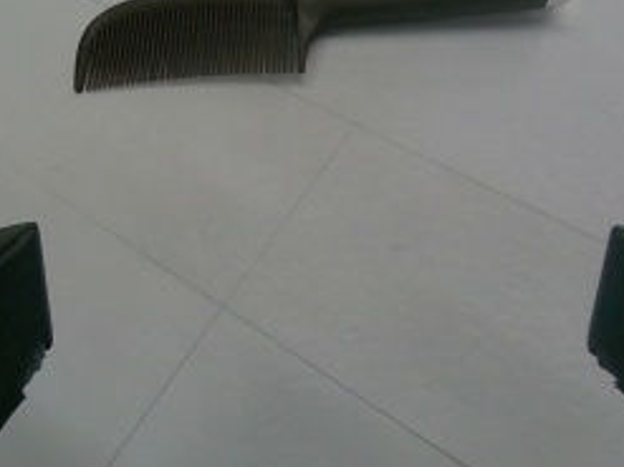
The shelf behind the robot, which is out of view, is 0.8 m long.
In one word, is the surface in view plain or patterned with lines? Lined
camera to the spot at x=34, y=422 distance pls About 7.3 inches.
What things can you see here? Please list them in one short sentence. There is a dark comb with a handle, and two dark gripper fingers at the sides.
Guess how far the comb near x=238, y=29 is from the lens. About 9.6 inches.
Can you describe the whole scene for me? A dark comb with a handle lies near the top of the view on a pale surface crossed by thin lines. Two dark gripper fingers reach in from the left and right edges, and the space between them is empty.
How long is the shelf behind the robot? 0.8 m long
